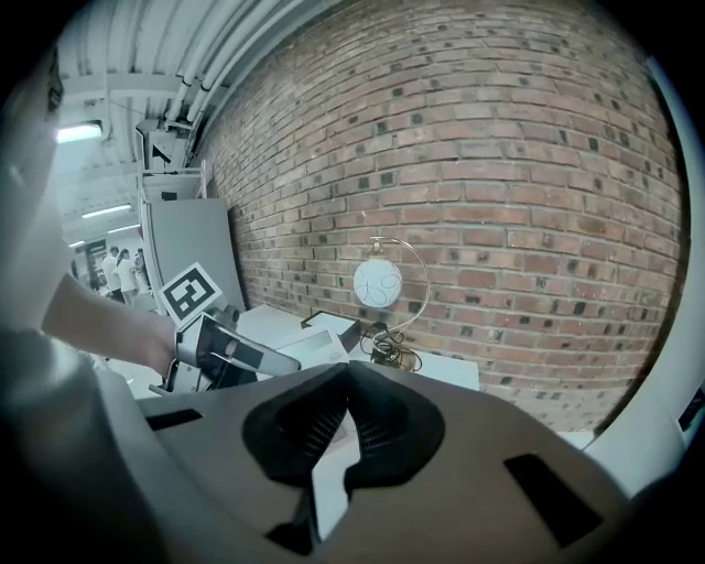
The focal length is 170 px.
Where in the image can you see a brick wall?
(529, 166)

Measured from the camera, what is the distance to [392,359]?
477 mm

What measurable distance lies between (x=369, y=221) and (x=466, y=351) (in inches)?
21.32

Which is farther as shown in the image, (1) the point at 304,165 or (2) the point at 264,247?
(2) the point at 264,247

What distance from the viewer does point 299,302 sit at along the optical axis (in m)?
0.845

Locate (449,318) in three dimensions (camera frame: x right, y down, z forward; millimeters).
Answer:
(309, 128, 471)

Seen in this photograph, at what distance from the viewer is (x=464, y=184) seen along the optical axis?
0.357m

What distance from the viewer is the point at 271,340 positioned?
667 mm

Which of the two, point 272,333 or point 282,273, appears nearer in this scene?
point 272,333

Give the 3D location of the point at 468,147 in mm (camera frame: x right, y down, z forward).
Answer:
(310, -346, 317)

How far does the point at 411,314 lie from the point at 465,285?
0.197 metres

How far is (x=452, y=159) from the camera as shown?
1.154 feet

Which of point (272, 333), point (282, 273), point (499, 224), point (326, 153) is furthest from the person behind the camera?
point (282, 273)

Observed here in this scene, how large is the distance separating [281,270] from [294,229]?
251mm

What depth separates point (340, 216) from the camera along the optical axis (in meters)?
0.582

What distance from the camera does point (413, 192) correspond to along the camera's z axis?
433 mm

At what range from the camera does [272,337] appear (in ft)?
2.272

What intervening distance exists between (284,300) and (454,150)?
99.1cm
